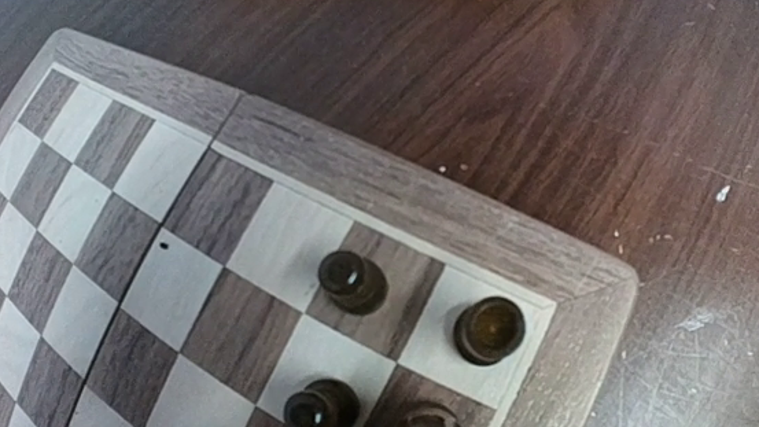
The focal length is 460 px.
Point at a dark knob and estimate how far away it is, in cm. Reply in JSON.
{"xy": [489, 328], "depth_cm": 9.4}
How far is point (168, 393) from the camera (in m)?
0.119
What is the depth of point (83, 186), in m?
0.144
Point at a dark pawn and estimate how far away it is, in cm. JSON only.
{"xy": [321, 411], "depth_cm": 9.4}
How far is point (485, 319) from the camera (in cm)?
9.5
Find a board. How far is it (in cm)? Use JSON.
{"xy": [157, 209], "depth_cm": 13.9}
